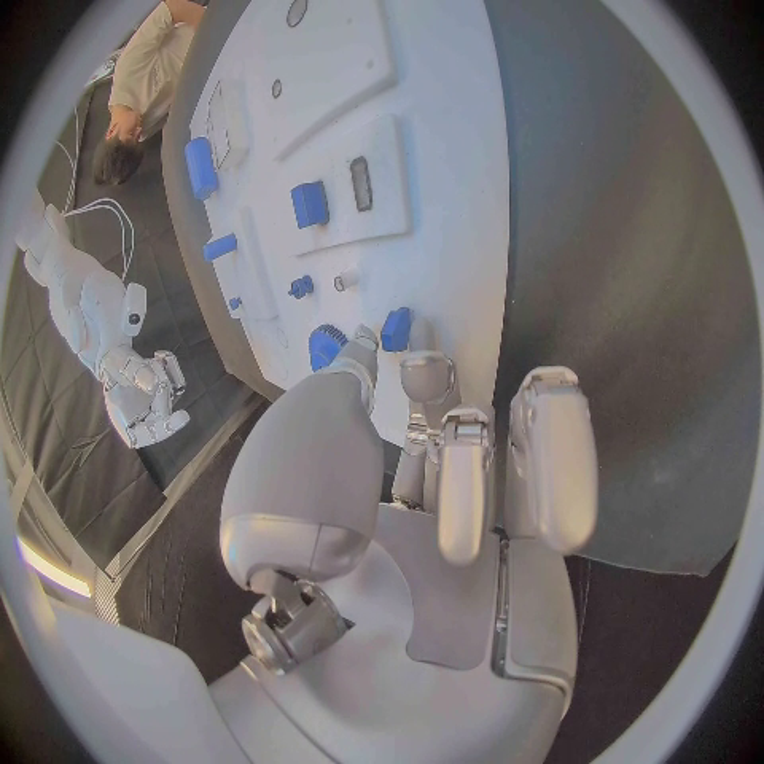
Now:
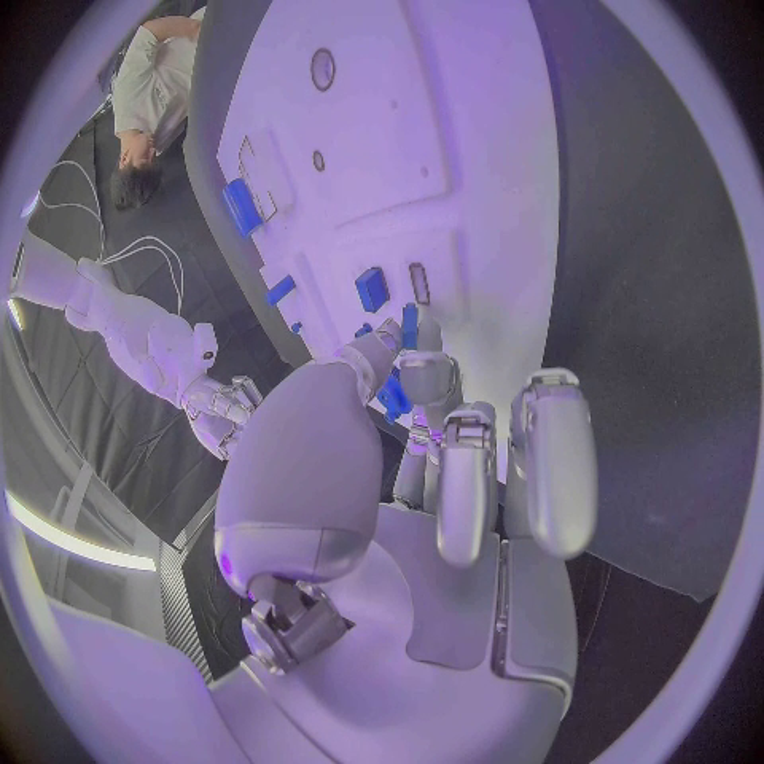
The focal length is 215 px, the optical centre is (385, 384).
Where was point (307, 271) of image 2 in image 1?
[250, 224]
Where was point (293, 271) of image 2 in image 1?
[237, 228]
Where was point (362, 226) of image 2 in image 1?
[307, 147]
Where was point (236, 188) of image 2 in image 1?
[199, 145]
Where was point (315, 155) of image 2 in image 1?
[275, 84]
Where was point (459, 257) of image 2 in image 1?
[403, 143]
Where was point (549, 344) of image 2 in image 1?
[514, 227]
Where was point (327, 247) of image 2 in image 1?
[272, 188]
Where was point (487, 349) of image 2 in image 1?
[440, 256]
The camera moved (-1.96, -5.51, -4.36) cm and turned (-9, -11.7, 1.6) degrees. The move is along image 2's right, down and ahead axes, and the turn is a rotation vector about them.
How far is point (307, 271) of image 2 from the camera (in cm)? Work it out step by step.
In image 1: (250, 224)
Lens distortion: too large to triangulate
Estimated depth ≈ 22.6 cm
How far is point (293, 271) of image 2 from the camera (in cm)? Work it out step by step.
In image 1: (237, 228)
Lens distortion: too large to triangulate
Estimated depth ≈ 23.2 cm
